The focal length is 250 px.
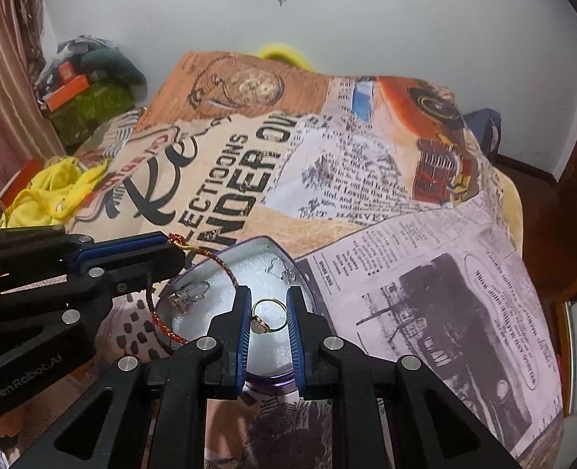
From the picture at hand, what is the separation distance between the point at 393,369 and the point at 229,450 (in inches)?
4.25

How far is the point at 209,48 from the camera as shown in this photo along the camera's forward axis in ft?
3.56

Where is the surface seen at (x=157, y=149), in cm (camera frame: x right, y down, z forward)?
(-21.4, -14.0, 36.2)

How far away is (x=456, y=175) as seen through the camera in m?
0.29

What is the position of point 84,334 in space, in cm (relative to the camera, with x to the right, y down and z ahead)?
(-6.5, 3.3, 5.7)

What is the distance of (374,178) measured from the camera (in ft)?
0.86

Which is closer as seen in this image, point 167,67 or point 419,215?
point 419,215

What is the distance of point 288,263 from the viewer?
0.575 ft

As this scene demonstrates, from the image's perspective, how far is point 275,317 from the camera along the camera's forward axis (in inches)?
6.11

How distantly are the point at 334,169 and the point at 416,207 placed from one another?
0.314ft

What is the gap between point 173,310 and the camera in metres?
0.14

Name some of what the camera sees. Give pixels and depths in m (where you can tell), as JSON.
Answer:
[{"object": "purple-rimmed jewelry tin", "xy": [306, 277]}, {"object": "gold ring", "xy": [269, 317]}, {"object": "bedspread", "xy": [396, 166], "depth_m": 0.283}]

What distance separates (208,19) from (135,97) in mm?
794

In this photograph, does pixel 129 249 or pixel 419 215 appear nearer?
pixel 129 249

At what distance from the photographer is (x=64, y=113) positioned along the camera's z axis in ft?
3.10

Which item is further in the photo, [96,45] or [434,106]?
[96,45]

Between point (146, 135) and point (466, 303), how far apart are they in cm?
57.9

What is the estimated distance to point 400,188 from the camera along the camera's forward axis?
0.868 feet
